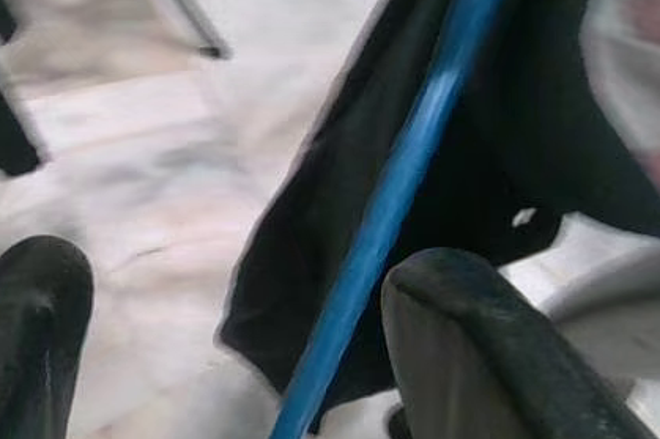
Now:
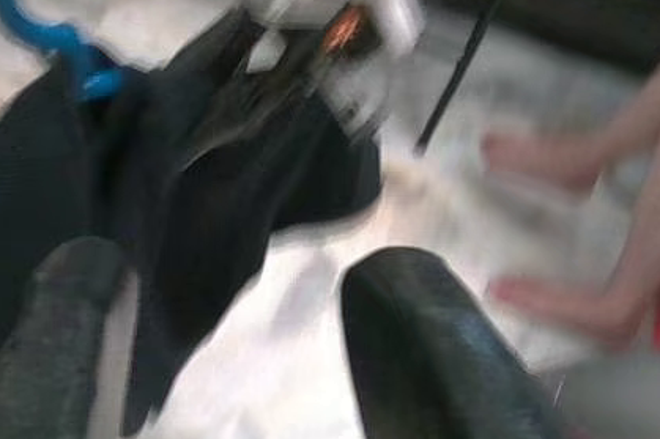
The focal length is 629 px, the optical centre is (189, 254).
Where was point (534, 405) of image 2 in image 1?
on the gripper
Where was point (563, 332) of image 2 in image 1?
out of view
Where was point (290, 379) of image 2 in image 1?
hidden
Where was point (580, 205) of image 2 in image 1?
out of view
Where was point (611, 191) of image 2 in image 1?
out of view
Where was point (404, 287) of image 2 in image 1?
on the gripper
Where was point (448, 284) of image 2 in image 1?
on the gripper
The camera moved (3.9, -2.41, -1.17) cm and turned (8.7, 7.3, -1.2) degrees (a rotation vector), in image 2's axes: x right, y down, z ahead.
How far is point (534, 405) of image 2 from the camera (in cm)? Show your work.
Same point in image 1: it moves with the camera, so can't triangulate
Depth ≈ 6.4 cm
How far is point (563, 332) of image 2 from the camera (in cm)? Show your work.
Same point in image 1: out of view, so can't triangulate
Depth ≈ 101.0 cm
